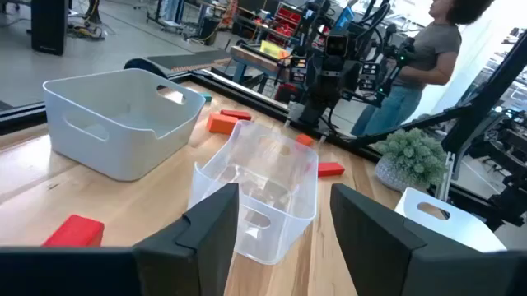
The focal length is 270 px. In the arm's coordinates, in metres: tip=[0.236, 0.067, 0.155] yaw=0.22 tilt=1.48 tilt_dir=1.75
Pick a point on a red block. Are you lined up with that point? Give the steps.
Red block: at (79, 233)
Going straight down, the gripper lands: below the image
Gap right in the image ≈ -0.123 m
Gap up in the image ≈ 0.079 m
Image right, in the arm's axes = (cos(yaw), sin(yaw)) = (cos(0.22), sin(0.22)) = (0.976, 0.218)
Image up, in the arm's axes = (-sin(yaw), cos(yaw)) = (-0.218, 0.976)
Move = gap right · image right + gap up · image up = -0.123 · (0.976, 0.218) + 0.079 · (-0.218, 0.976) = (-0.137, 0.050) m
New position = tip + move = (0.236, 0.067) + (-0.137, 0.050) = (0.099, 0.117) m
Distance to move = √((-0.137)² + 0.050²) = 0.146 m
Lined up (within 0.02 m)? 0.146 ≥ 0.02, so no
